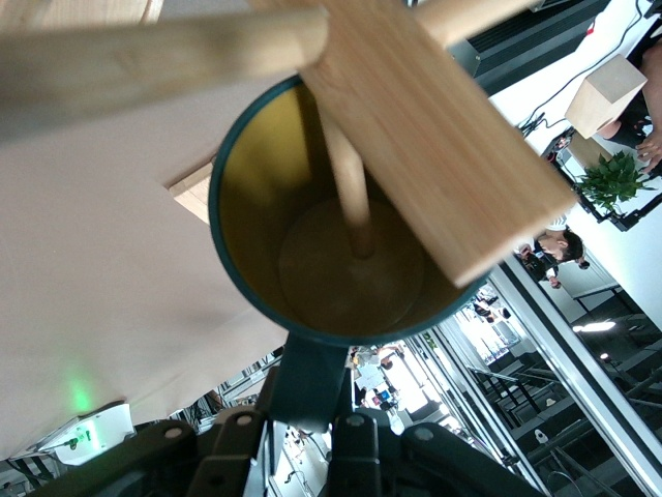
(1) Estimate how far from the lens the surface at (131, 359) is.
Solution: 88.6 centimetres
(2) camera to the surface at (93, 367) distance pls
Solution: 80.1 centimetres
(3) Depth of the surface at (442, 279) from the viewer?
Solution: 14.2 centimetres
(4) Give me the range from the camera to the thin peg located at (347, 197).
Solution: 11.9 centimetres
(5) What's the as-the-crow-flies distance from the surface at (240, 268) to the thin peg located at (347, 197)?
Solution: 3.7 centimetres
(6) Find which of the surface at (478, 192) and the surface at (445, 468) lies farther from the camera.
Solution: the surface at (445, 468)
